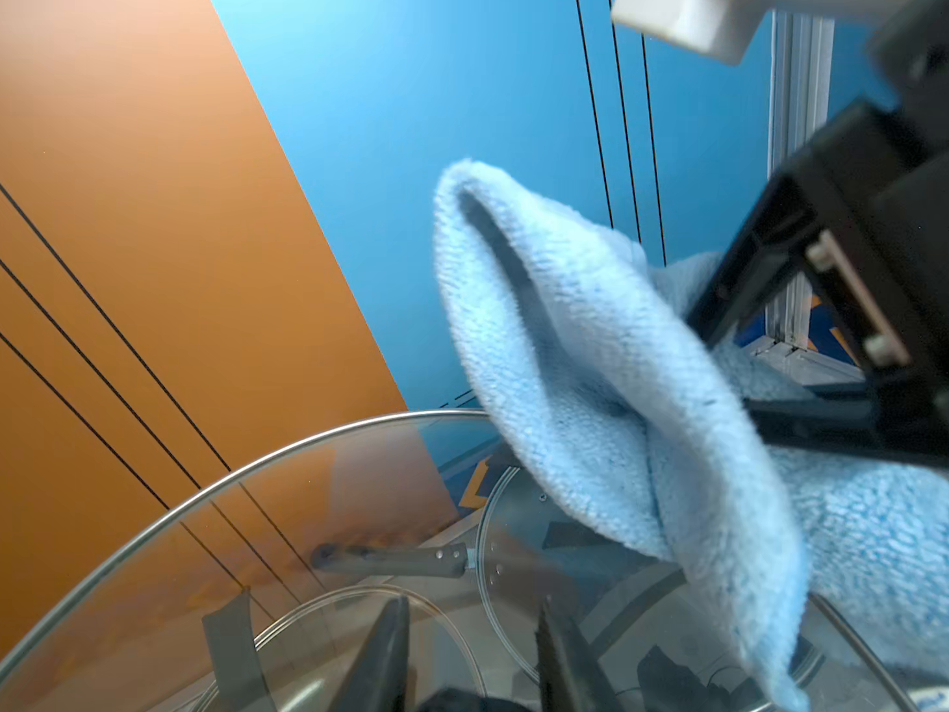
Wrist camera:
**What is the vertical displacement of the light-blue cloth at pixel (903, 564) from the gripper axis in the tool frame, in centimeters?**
Up: 0.8 cm.

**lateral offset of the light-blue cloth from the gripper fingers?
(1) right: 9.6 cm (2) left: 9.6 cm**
1

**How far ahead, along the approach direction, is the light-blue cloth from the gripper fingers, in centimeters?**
0.7 cm.

